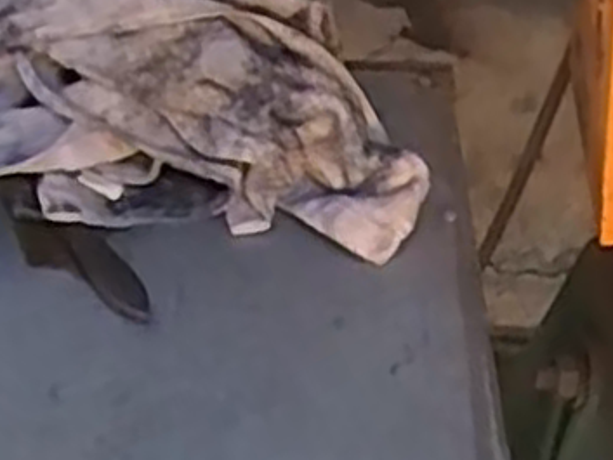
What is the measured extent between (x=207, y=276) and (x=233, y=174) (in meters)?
0.061

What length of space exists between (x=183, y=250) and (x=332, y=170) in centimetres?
9.7

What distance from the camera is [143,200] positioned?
68.4cm

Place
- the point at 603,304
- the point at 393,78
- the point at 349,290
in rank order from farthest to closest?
the point at 603,304, the point at 393,78, the point at 349,290

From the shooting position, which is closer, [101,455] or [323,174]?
[101,455]

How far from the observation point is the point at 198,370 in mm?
609

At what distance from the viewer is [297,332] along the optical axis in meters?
0.624

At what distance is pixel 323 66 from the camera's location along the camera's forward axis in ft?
2.154

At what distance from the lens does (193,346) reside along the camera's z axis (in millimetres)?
621

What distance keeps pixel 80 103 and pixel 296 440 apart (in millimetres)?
233

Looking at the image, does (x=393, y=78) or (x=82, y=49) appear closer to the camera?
(x=82, y=49)

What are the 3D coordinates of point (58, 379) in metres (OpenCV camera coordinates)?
(-0.124, 0.075, 0.607)

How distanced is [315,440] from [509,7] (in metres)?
1.003

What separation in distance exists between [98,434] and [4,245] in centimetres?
14.0

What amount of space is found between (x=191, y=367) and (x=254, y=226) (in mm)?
101

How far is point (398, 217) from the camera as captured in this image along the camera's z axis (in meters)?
0.660

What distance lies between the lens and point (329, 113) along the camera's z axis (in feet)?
2.133

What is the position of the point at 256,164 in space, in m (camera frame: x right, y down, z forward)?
(-0.028, -0.037, 0.670)

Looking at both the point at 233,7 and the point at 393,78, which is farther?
the point at 393,78

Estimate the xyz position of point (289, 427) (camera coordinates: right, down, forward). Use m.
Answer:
(-0.008, 0.098, 0.584)

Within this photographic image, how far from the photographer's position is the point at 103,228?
0.675 m

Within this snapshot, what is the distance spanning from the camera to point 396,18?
1.454m

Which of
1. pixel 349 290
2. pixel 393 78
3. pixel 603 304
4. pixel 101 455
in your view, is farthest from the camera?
pixel 603 304
